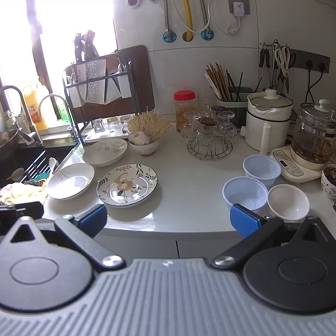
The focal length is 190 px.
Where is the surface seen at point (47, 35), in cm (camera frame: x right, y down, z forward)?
(-69.3, -74.7, 72.9)

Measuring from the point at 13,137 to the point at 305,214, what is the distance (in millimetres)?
1402

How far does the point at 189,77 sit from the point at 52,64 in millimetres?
812

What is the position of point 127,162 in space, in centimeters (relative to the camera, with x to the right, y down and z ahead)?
(-14.8, -2.2, 68.5)

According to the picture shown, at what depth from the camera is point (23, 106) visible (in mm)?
792

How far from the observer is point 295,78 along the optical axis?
0.674 metres

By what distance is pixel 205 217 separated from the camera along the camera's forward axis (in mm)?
455

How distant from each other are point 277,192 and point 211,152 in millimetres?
286

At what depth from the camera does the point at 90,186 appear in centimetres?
59.0

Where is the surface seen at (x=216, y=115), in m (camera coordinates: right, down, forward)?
(0.169, -0.185, 0.642)

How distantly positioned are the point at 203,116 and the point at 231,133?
0.118 meters

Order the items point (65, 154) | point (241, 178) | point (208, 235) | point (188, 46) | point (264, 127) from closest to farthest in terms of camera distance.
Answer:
point (208, 235) → point (241, 178) → point (264, 127) → point (188, 46) → point (65, 154)

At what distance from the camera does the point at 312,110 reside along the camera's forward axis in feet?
1.386

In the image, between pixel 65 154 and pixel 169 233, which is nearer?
pixel 169 233

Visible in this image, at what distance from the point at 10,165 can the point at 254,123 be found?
4.729ft

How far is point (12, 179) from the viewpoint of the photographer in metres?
0.961

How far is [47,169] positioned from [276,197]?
1.011 metres

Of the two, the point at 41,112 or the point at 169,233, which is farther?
the point at 41,112

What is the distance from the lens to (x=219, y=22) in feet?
1.944

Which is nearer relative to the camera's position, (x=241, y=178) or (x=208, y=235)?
(x=208, y=235)

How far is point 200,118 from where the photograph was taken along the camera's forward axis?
594 millimetres

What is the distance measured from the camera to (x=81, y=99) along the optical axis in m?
0.703

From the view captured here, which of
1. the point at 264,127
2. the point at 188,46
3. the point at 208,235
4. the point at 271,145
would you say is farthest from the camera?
the point at 188,46
